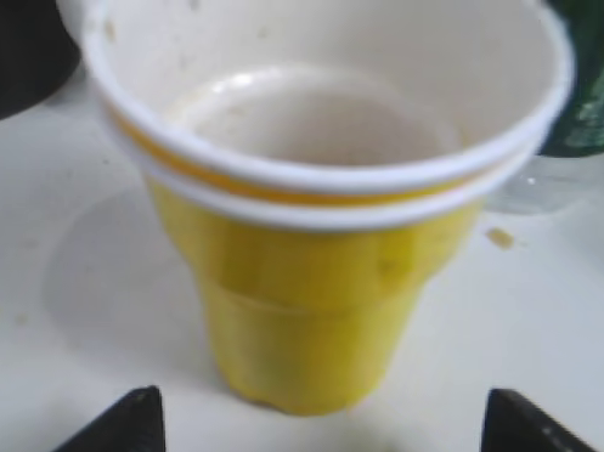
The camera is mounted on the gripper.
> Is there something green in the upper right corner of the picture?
Yes, part of a green object can be seen there.
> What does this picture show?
A close-up of stacked yellow plastic cups with white insides on a white surface, with a dark object and a green object partly visible behind them and dark gripper tips at the bottom edge.
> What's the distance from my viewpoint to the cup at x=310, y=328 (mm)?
105 millimetres
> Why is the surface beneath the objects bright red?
It isn't red; it's white.
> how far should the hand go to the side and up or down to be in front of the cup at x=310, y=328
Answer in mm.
2 millimetres to the left, 29 millimetres up
